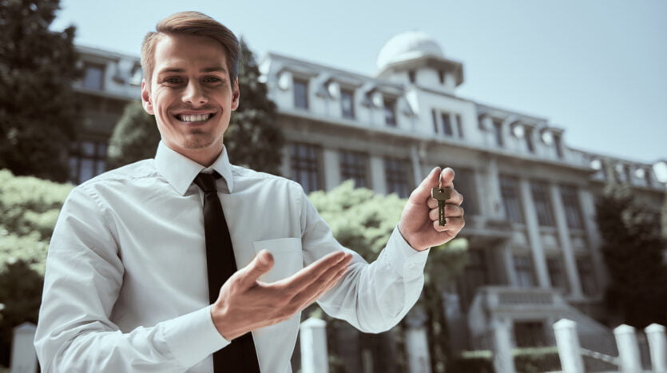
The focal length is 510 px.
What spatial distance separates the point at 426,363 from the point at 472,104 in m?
14.6

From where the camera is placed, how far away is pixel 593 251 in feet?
88.8

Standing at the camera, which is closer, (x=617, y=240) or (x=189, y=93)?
(x=189, y=93)

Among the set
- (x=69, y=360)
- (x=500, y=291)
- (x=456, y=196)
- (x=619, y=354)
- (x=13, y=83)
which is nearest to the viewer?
(x=69, y=360)

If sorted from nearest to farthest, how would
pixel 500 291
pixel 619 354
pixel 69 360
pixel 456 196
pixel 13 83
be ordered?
pixel 69 360, pixel 456 196, pixel 13 83, pixel 619 354, pixel 500 291

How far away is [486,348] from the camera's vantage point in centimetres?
1878

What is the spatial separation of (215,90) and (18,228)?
9405 mm

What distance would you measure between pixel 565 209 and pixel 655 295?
18.9 feet

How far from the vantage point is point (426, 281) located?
14.4 m

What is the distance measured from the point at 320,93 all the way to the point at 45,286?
20.5 metres

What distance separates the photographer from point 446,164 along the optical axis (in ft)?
77.9

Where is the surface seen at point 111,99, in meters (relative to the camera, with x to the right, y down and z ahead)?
(-7.57, -2.97, 17.55)

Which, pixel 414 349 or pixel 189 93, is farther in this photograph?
pixel 414 349

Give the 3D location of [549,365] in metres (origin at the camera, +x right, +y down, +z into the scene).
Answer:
(7.34, 6.07, 17.45)

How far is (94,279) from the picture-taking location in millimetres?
1365

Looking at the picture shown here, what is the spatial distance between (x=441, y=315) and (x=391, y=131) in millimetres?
8300

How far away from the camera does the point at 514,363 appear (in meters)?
17.4

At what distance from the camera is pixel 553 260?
2577 centimetres

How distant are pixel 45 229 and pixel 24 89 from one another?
5.24 m

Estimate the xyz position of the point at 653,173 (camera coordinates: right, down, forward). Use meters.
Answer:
(21.03, -0.84, 33.88)

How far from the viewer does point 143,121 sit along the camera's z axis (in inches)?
563

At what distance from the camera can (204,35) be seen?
1.61 meters

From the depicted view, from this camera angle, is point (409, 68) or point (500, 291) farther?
point (409, 68)
